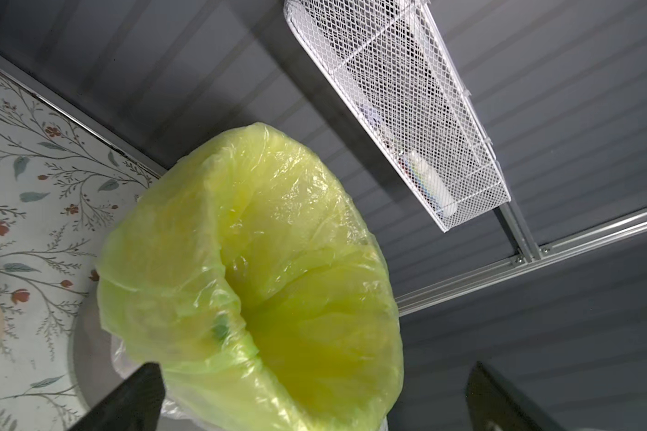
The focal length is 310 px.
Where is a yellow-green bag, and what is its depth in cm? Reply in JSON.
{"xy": [245, 287], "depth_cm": 41.4}
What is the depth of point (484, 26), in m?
0.41
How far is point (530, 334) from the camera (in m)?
0.70
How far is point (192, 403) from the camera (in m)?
0.20
